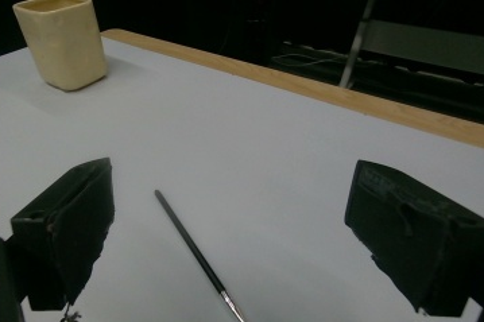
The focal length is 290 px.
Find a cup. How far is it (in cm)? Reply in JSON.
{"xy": [57, 22], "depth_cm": 36.4}
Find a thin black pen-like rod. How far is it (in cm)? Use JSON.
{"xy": [216, 280], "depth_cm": 21.4}
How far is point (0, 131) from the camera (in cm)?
36.0
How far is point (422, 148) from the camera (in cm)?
32.3
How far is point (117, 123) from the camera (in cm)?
36.9
